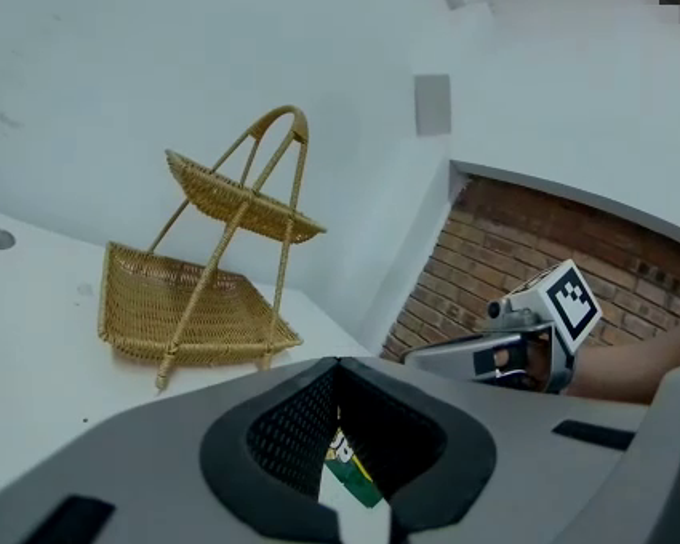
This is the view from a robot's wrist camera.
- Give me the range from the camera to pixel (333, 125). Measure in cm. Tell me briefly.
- It's roughly 60.8cm from the lens.
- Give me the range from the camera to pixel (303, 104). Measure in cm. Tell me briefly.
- It's roughly 52.5cm from the lens.
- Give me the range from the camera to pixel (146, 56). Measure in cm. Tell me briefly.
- It's roughly 27.1cm from the lens.
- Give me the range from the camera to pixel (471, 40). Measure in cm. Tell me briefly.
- It's roughly 61.6cm from the lens.
